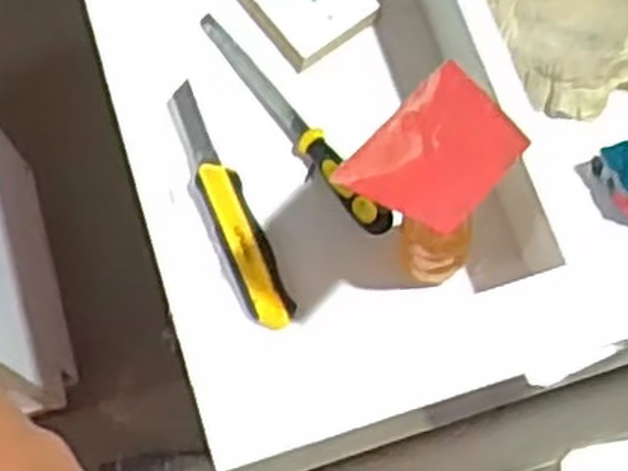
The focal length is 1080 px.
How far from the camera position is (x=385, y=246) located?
33.92 inches

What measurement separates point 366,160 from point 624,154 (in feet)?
0.906

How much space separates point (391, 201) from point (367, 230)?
192mm

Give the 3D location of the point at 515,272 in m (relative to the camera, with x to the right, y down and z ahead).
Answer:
(0.156, 0.029, 0.829)

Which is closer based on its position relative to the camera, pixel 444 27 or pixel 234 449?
pixel 234 449

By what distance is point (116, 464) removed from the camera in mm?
1226

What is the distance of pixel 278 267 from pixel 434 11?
0.241 metres

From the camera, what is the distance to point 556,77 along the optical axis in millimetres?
899

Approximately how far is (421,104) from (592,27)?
0.284 metres

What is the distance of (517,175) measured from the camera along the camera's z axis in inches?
32.37

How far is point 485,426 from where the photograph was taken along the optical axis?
1.191 m

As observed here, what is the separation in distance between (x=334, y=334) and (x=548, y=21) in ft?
1.079

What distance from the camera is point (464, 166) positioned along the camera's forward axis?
0.669 meters

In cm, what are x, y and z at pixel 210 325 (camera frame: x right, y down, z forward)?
(-8.1, 7.0, 83.8)

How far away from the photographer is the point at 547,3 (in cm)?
92.8

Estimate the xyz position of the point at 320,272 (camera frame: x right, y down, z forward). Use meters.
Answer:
(0.006, 0.030, 0.871)

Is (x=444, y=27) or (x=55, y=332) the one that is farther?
(x=55, y=332)

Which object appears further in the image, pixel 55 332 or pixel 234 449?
pixel 55 332

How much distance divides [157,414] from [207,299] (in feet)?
1.305

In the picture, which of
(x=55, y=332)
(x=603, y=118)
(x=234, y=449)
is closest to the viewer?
(x=234, y=449)

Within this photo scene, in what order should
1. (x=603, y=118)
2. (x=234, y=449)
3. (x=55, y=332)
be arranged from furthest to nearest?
(x=55, y=332)
(x=603, y=118)
(x=234, y=449)

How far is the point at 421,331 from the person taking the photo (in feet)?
2.726

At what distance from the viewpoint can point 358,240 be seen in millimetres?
868
